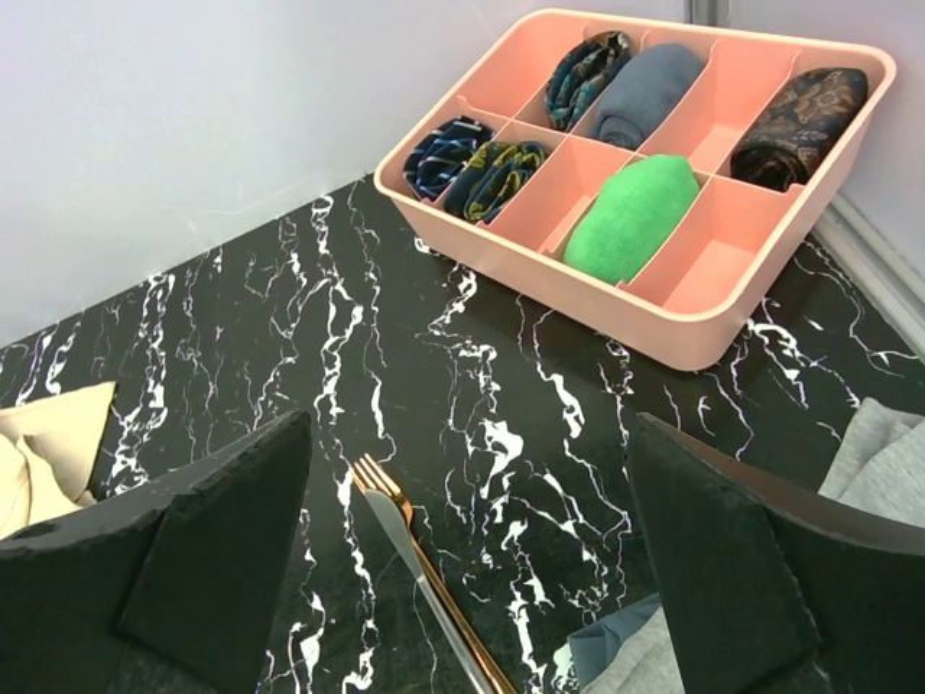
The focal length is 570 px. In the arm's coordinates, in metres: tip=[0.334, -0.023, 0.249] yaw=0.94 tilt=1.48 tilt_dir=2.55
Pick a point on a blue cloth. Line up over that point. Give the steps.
Blue cloth: at (596, 644)
Where the gripper would land: (603, 598)
Offset right in the image ≈ -0.005 m
Offset up in the image ≈ -0.026 m
Image right, in the arm's axes = (cos(yaw), sin(yaw)) = (cos(0.94), sin(0.94)) = (0.590, 0.808)
Image up, in the arm's axes = (-sin(yaw), cos(yaw)) = (-0.808, 0.590)
Move = offset right * image right + offset up * image up = -0.005 * (0.590, 0.808) + (-0.026) * (-0.808, 0.590) = (0.018, -0.019) m
New position = tip + move = (0.334, -0.023) + (0.018, -0.019) = (0.352, -0.042) m
Distance to move = sqrt(0.018^2 + (-0.019)^2) = 0.026 m
Lined up before the move (within 0.02 m)? 0.026 >= 0.02, so no
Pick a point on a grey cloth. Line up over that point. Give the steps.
Grey cloth: at (646, 90)
Where the gripper would land: (603, 598)
Offset right in the image ≈ 0.091 m
Offset up in the image ≈ 0.325 m
Image right, in the arm's axes = (cos(yaw), sin(yaw)) = (cos(0.94), sin(0.94)) = (0.590, 0.808)
Image up, in the arm's axes = (-sin(yaw), cos(yaw)) = (-0.808, 0.590)
Move = offset right * image right + offset up * image up = 0.091 * (0.590, 0.808) + 0.325 * (-0.808, 0.590) = (-0.209, 0.265) m
New position = tip + move = (0.334, -0.023) + (-0.209, 0.265) = (0.125, 0.242) m
Distance to move = sqrt((-0.209)^2 + 0.265^2) = 0.337 m
Lined up before the move (within 0.02 m)? 0.337 >= 0.02, so no
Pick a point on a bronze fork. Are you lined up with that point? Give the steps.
Bronze fork: at (370, 476)
Where the gripper would land: (603, 598)
Offset right in the image ≈ -0.159 m
Offset up in the image ≈ 0.096 m
Image right, in the arm's axes = (cos(yaw), sin(yaw)) = (cos(0.94), sin(0.94)) = (0.590, 0.808)
Image up, in the arm's axes = (-sin(yaw), cos(yaw)) = (-0.808, 0.590)
Move = offset right * image right + offset up * image up = -0.159 * (0.590, 0.808) + 0.096 * (-0.808, 0.590) = (-0.171, -0.072) m
New position = tip + move = (0.334, -0.023) + (-0.171, -0.072) = (0.163, -0.095) m
Distance to move = sqrt((-0.171)^2 + (-0.072)^2) = 0.186 m
Lined up (within 0.02 m)? 0.186 >= 0.02, so no
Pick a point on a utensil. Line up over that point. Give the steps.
Utensil: at (390, 505)
Where the gripper would land: (603, 598)
Offset right in the image ≈ -0.137 m
Offset up in the image ≈ 0.069 m
Image right, in the arm's axes = (cos(yaw), sin(yaw)) = (cos(0.94), sin(0.94)) = (0.590, 0.808)
Image up, in the arm's axes = (-sin(yaw), cos(yaw)) = (-0.808, 0.590)
Move = offset right * image right + offset up * image up = -0.137 * (0.590, 0.808) + 0.069 * (-0.808, 0.590) = (-0.137, -0.070) m
New position = tip + move = (0.334, -0.023) + (-0.137, -0.070) = (0.197, -0.093) m
Distance to move = sqrt((-0.137)^2 + (-0.070)^2) = 0.154 m
Lined up before the move (within 0.02 m)? 0.154 >= 0.02, so no
